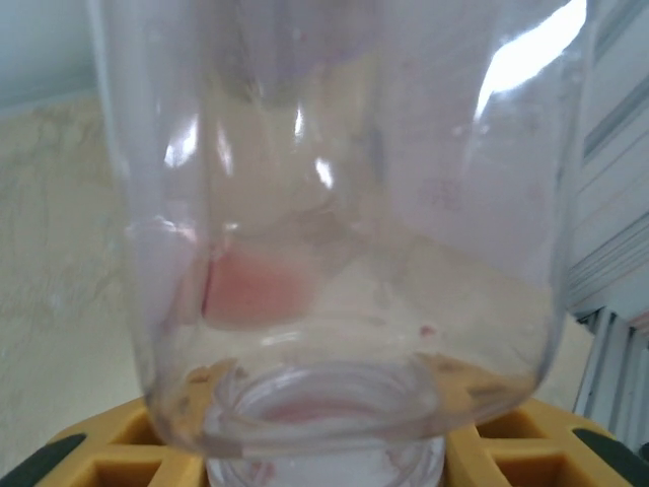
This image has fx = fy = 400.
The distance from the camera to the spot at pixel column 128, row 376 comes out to 0.332 m.
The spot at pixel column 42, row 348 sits 0.326 m from the camera.
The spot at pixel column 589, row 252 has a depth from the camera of 0.554 m.
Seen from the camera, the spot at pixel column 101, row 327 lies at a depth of 0.350 m.
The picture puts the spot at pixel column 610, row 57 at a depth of 0.441 m.
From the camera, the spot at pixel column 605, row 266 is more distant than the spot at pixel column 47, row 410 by 0.248 m.
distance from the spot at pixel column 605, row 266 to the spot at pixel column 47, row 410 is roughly 0.666 m
